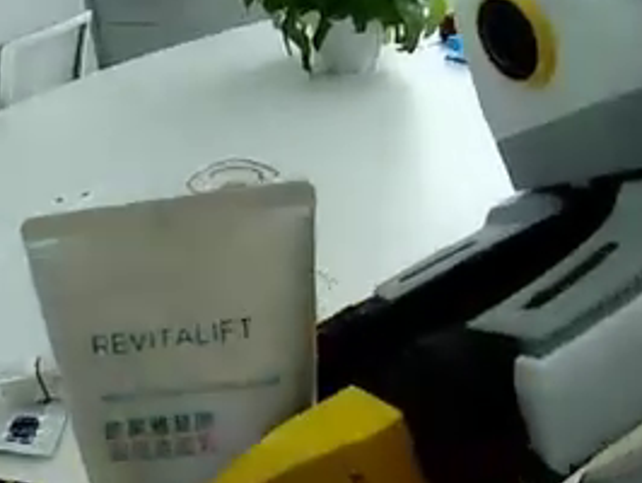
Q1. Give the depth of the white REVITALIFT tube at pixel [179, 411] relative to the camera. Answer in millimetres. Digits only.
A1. 89

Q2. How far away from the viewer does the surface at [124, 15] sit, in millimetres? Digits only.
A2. 3232

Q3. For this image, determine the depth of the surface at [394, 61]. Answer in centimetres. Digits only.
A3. 107.0

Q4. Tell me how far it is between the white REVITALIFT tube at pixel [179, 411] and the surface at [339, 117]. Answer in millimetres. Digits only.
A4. 722

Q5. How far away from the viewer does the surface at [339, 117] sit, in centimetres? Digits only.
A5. 77.3

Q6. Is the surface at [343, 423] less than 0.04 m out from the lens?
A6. No

